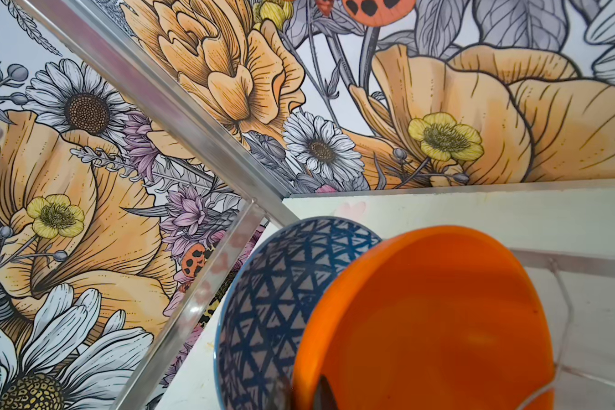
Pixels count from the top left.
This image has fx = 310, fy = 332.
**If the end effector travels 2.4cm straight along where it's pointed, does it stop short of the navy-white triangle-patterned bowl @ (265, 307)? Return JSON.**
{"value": true}

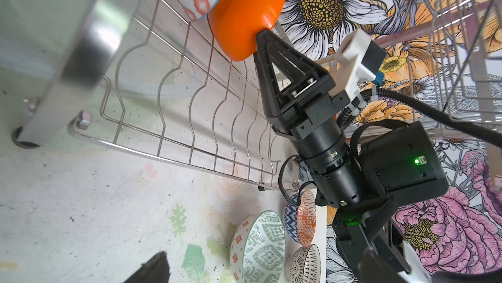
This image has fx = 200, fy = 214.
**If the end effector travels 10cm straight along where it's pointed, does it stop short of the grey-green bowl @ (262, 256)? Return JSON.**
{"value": true}

